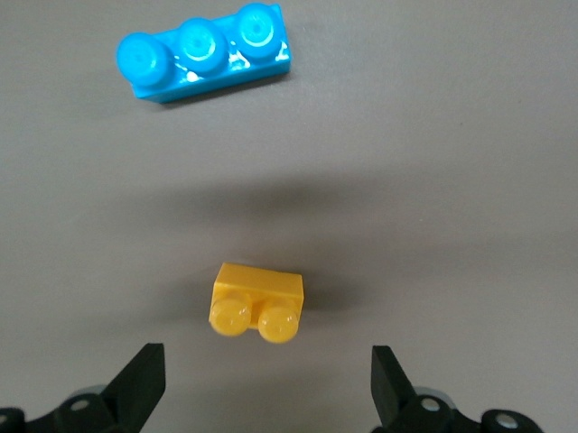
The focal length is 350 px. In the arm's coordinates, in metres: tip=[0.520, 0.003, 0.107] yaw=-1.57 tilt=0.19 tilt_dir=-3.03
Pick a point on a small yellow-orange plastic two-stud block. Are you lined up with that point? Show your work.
Small yellow-orange plastic two-stud block: at (254, 298)
Going straight down, the gripper lands at: (275, 260)
Error right in the image ≈ -0.014 m
Error up in the image ≈ -0.012 m
Image right, in the arm's axes = (cos(yaw), sin(yaw)) = (cos(-1.57), sin(-1.57)) = (0.001, -1.000)
Image up, in the arm's axes = (-sin(yaw), cos(yaw)) = (1.000, 0.001)
Move = error right · image right + error up · image up = -0.014 · (0.001, -1.000) + (-0.012) · (1.000, 0.001) = (-0.012, 0.014) m
New position = tip + move = (0.520, 0.003) + (-0.012, 0.014) = (0.508, 0.017) m
Distance to move = √((-0.012)² + 0.014²) = 0.018 m
Lined up (within 0.02 m)? 0.018 < 0.02, so yes
